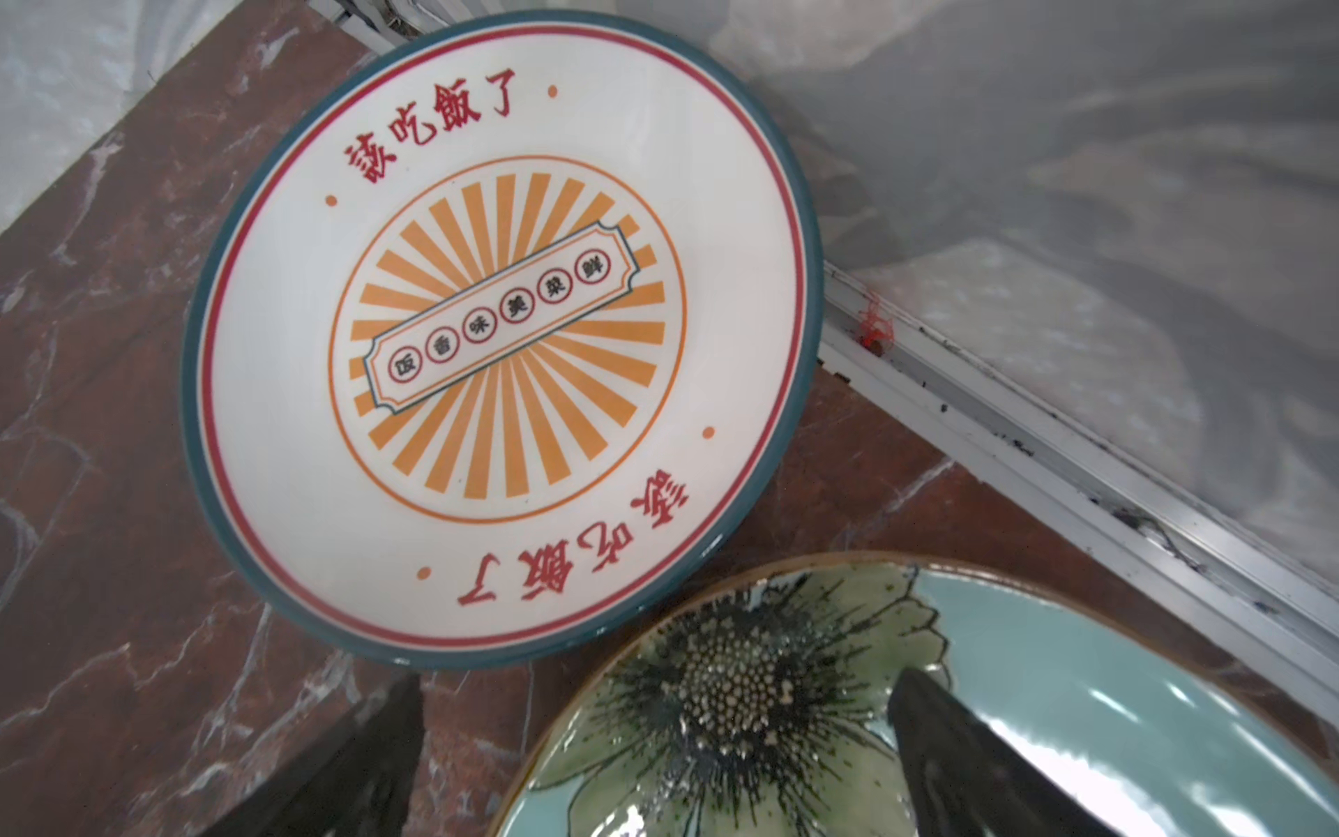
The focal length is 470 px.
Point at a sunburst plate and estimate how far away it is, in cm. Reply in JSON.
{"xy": [499, 340], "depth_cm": 16.1}
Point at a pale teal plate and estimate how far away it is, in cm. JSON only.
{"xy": [1086, 689], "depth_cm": 10.6}
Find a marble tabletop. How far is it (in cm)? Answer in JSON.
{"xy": [109, 434], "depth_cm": 17.8}
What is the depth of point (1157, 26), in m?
0.091
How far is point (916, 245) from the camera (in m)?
0.169
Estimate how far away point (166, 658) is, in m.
0.153
